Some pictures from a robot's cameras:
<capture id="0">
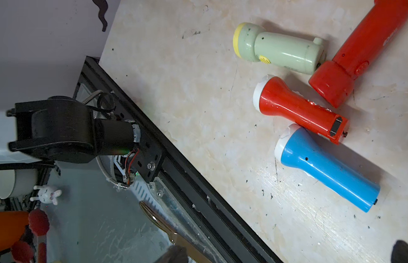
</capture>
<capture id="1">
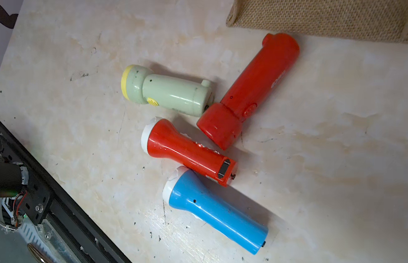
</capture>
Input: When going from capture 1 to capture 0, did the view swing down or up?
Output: down
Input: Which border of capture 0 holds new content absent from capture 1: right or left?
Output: left
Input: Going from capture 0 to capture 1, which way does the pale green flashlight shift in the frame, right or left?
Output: left
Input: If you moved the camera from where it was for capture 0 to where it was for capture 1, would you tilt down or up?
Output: up
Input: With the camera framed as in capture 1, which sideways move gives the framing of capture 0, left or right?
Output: left
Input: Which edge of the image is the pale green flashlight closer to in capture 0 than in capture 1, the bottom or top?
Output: top
